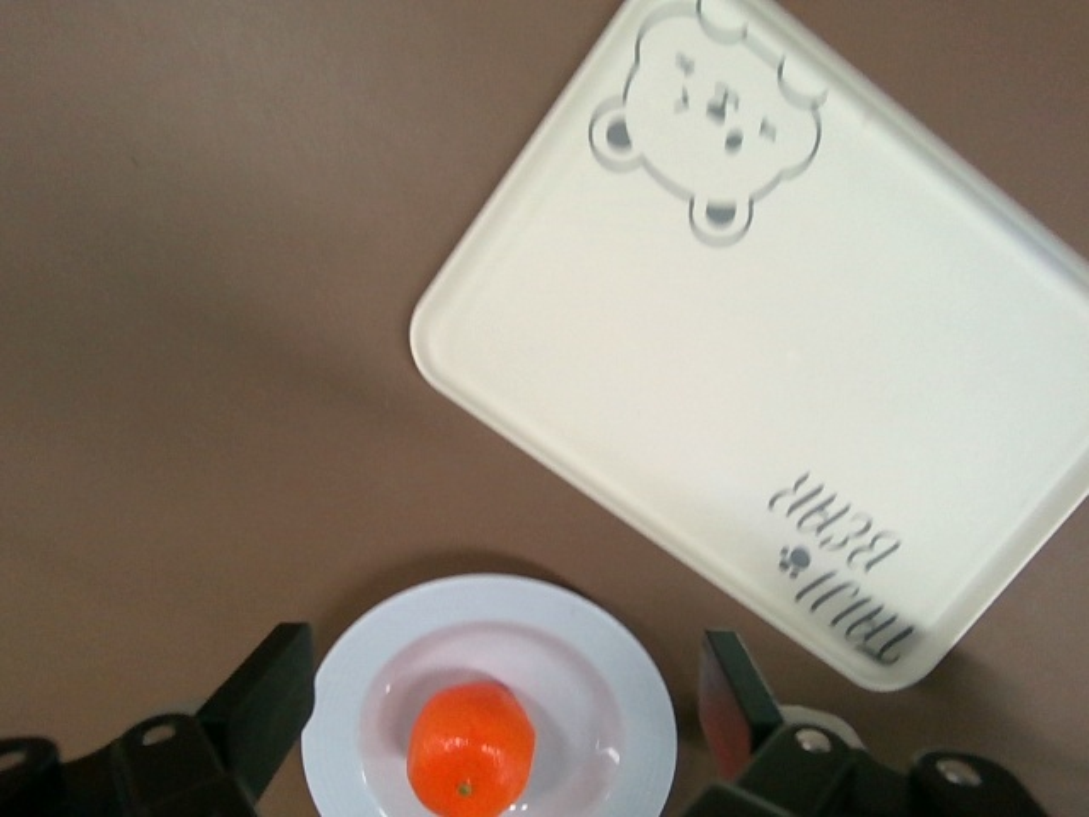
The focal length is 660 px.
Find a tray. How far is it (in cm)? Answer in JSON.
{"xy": [735, 297], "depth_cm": 36.9}
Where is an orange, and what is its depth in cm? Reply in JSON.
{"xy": [470, 741], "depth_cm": 36.6}
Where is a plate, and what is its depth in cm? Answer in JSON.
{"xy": [587, 685], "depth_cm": 39.9}
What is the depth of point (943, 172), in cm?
36.0
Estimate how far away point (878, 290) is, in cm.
36.9
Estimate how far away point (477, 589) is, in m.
0.376
